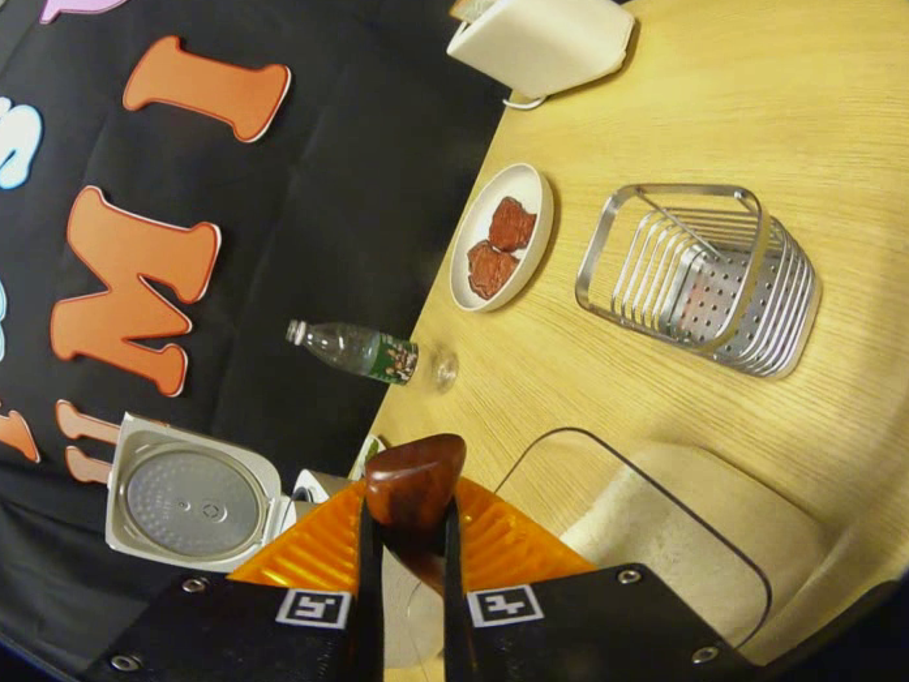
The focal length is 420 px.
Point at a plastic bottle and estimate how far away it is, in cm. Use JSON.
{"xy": [351, 346], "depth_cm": 50.0}
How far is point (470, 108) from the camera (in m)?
0.699
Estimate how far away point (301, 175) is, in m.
0.675
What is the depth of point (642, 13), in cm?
32.7
